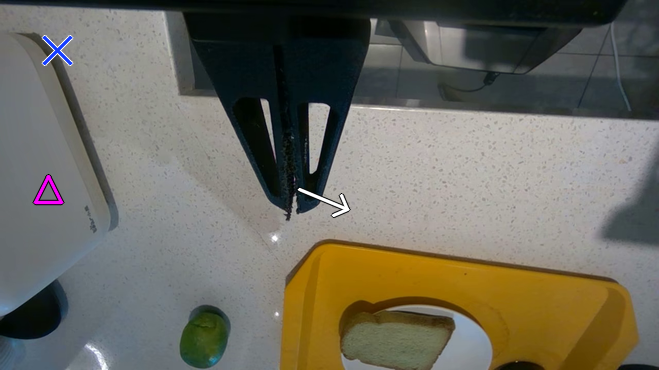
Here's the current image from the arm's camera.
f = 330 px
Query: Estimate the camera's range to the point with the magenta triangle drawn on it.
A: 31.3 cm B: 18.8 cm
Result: A
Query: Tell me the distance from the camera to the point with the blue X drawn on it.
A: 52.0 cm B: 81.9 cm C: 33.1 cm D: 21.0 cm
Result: C
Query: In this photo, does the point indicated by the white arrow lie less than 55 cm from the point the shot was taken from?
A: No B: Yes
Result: B
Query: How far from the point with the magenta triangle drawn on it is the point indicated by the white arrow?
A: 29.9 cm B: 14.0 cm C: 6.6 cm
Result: A
